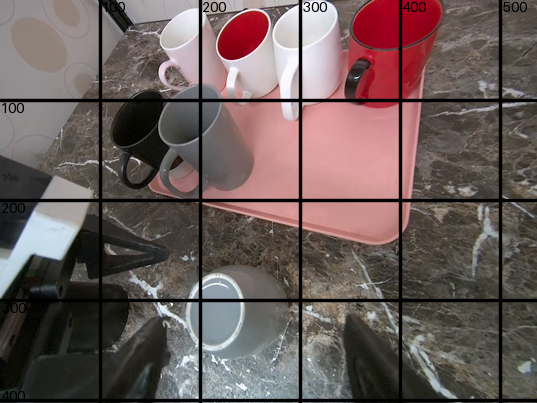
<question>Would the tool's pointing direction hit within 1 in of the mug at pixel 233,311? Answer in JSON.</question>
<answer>{"estimate": false}</answer>
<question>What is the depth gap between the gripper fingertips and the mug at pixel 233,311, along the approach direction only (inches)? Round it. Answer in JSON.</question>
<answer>{"estimate_in": 2}</answer>
